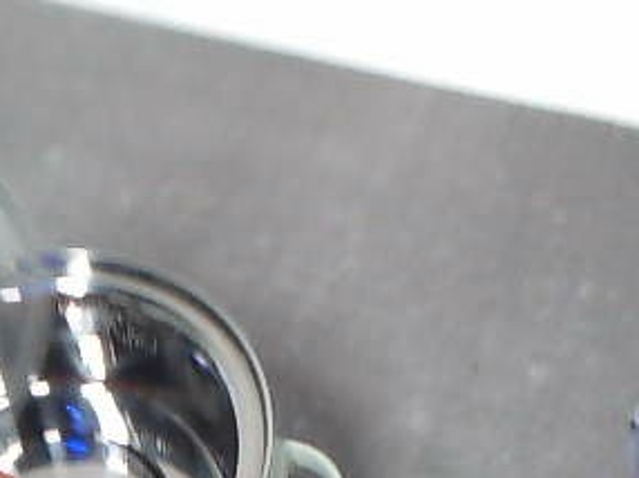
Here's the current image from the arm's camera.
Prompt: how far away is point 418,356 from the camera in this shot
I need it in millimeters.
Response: About 673mm.

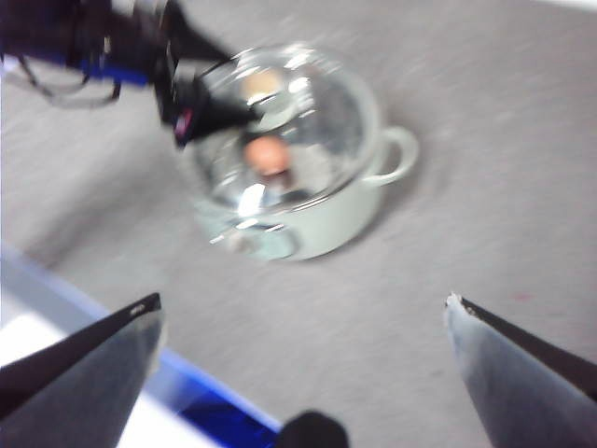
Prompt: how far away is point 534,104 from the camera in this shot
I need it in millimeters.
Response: About 600mm.

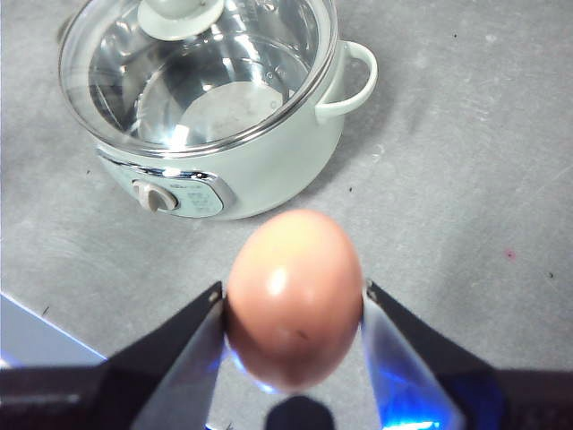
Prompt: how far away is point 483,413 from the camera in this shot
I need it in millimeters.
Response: About 63mm.

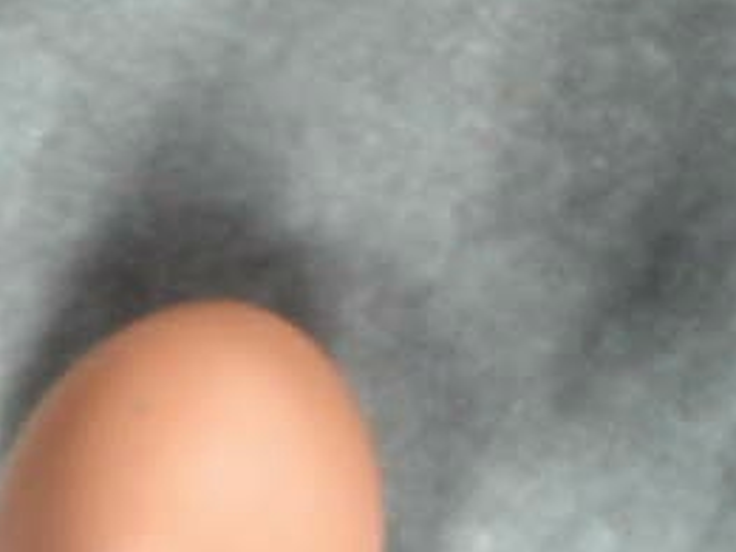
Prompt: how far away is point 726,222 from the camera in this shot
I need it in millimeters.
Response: About 157mm.

